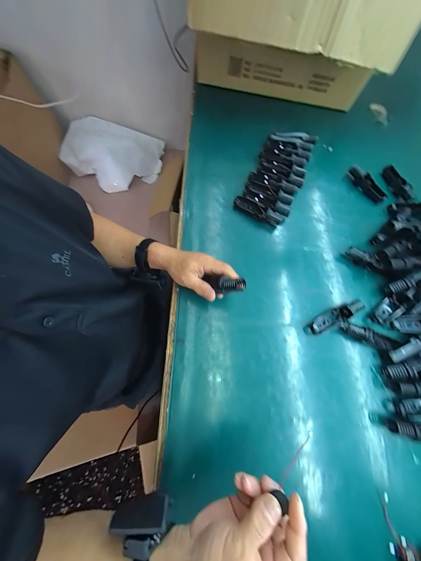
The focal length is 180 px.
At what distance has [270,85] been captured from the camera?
1.815ft

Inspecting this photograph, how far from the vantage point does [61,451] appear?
2.029 ft

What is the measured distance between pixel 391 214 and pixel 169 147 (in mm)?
1483

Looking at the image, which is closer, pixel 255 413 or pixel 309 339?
pixel 255 413

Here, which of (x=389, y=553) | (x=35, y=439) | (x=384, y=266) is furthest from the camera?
(x=384, y=266)

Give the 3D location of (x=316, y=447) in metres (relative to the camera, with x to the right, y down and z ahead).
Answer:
(0.183, 0.287, 0.314)

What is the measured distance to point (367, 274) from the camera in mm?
424

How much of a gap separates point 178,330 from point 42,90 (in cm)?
175.0

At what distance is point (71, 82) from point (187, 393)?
1683 mm

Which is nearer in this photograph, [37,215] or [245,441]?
[37,215]

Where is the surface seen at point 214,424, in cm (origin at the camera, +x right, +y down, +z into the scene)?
(0.7, 25.3, 32.1)

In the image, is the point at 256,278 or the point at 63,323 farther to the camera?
the point at 256,278

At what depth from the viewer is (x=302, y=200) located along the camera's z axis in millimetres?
465

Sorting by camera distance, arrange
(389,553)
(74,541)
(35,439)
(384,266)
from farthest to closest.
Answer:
1. (384,266)
2. (389,553)
3. (74,541)
4. (35,439)

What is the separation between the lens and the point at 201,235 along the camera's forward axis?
1.397 feet

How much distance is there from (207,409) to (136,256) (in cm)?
31.6

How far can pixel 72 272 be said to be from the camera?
0.238m

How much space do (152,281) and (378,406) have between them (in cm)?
50.1

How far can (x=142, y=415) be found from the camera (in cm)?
90.3

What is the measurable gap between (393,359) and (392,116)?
72.4 cm

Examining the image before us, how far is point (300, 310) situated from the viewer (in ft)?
1.280

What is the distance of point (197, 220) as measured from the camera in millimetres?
449

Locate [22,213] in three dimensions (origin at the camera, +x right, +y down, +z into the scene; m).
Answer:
(-0.204, -0.073, 0.198)
